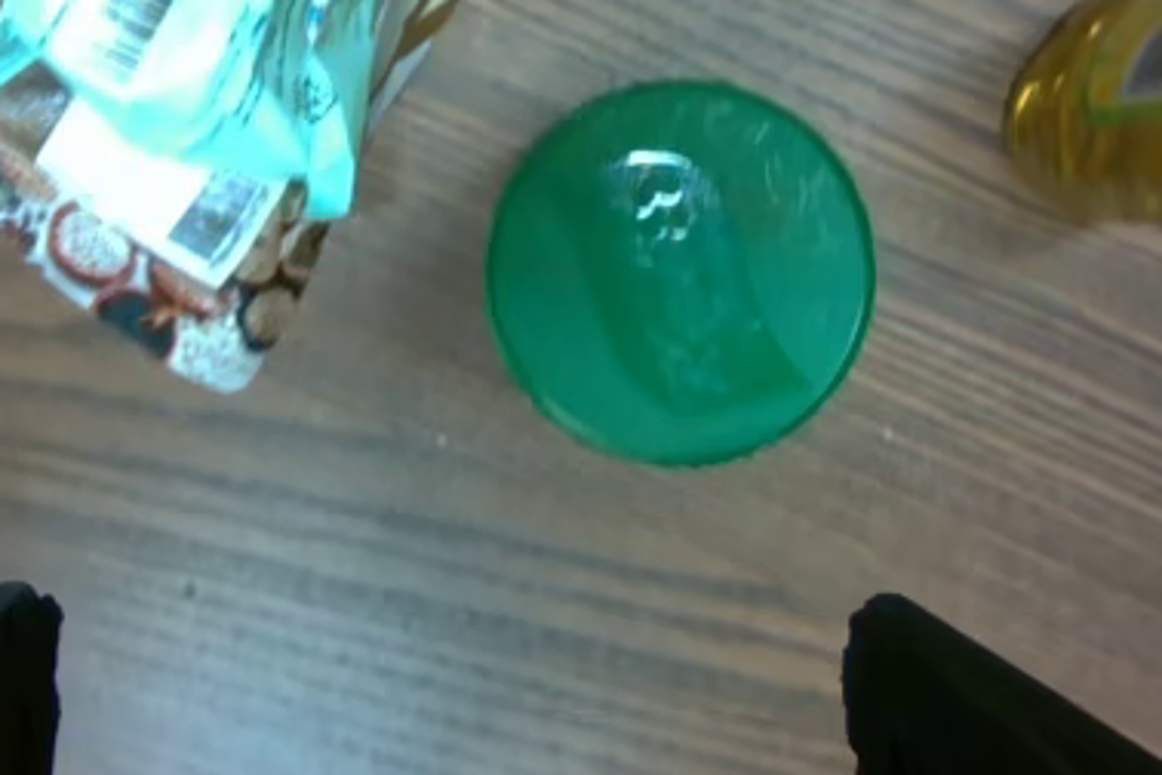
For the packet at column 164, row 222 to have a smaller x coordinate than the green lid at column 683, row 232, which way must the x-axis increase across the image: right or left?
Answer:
Right
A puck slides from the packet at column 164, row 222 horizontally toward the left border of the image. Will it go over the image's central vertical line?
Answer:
No
